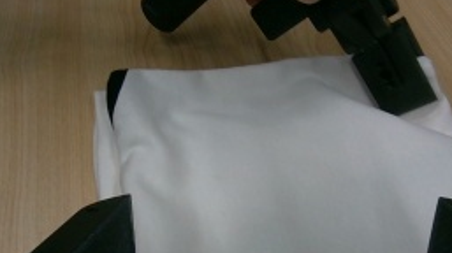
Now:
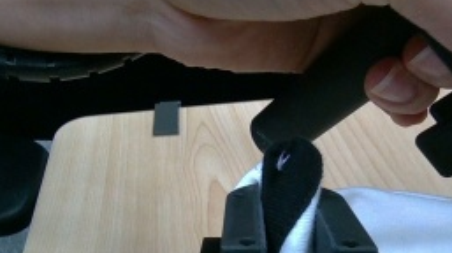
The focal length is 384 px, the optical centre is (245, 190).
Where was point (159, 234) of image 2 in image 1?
[82, 14]
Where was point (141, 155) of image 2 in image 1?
out of view
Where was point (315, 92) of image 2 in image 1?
moved
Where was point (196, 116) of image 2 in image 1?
out of view
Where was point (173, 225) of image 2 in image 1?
[96, 8]
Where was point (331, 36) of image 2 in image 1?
out of view
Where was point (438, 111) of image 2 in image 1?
moved
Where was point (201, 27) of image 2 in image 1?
out of view
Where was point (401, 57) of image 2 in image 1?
out of view
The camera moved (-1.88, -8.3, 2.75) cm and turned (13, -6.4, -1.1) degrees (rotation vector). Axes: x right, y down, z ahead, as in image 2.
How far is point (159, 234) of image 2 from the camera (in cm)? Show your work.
Same point in image 1: (82, 14)
Lens distortion: small
Corrected for the turn = (82, 14) rotated by (-13, 6.4, 1.1) degrees = (142, 113)
Parallax in y = 113 − 234 = -121 px
Pixels from centre = 113 − 190 = -77 px
Depth = (focal length × move down − pixels from centre × move ahead) ÷ parallax = (384 × (-8.3) − (-77) × 2.75) ÷ (-121) = (-3187.2 − (-211.75)) ÷ (-121) = -2975.45 ÷ (-121) = 24.6 cm
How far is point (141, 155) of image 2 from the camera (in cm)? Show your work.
Same point in image 1: out of view, so can't triangulate
Depth ≈ 29.7 cm
